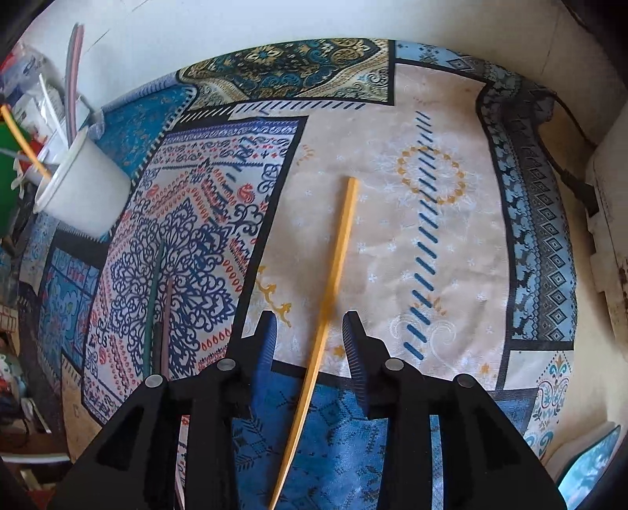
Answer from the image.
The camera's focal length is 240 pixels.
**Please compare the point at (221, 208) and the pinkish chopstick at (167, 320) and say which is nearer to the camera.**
The pinkish chopstick at (167, 320), it seems.

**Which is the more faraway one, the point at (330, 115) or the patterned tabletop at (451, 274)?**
I'd go with the point at (330, 115).

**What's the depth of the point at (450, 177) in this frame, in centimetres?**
14.8 centimetres.

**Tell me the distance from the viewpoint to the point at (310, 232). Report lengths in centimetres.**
The camera is 15.2 centimetres from the point at (310, 232).

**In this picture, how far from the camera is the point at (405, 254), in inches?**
It's 5.4 inches away.

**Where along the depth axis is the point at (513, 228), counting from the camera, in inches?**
It's about 5.0 inches away.

